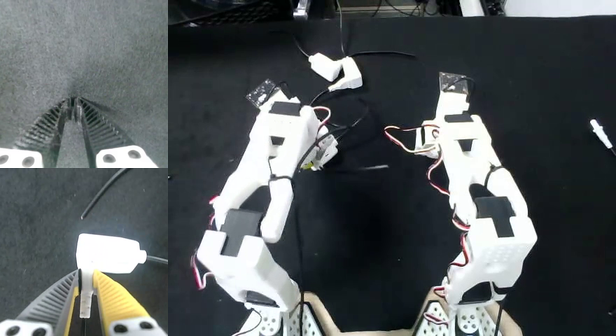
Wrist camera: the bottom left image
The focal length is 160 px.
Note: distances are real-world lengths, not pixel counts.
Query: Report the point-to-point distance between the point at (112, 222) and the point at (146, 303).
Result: 98 millimeters.
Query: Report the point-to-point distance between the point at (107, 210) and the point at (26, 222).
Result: 67 millimeters.
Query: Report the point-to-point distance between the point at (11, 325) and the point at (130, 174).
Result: 125 millimeters.
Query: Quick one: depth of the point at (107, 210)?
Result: 131 millimeters.
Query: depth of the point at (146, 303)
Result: 169 millimeters.
